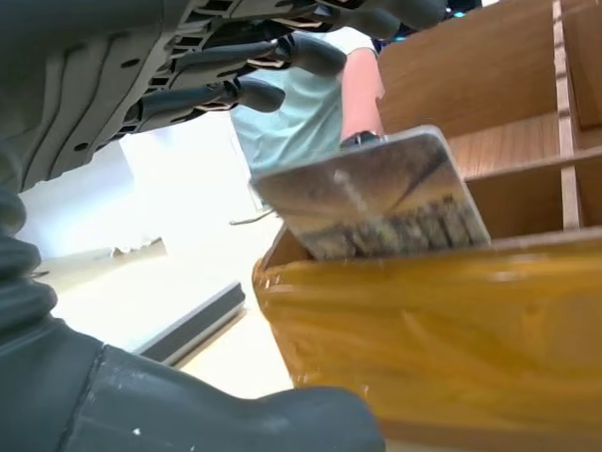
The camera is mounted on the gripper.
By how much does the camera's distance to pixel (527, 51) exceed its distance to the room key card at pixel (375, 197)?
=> 9.7 centimeters
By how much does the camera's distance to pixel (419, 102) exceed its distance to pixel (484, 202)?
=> 11.0 centimeters
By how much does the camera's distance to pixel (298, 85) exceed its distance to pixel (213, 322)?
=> 58.9 centimeters
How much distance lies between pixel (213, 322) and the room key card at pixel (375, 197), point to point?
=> 20.9 centimeters
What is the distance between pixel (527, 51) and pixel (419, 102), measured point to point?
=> 5.9 centimeters
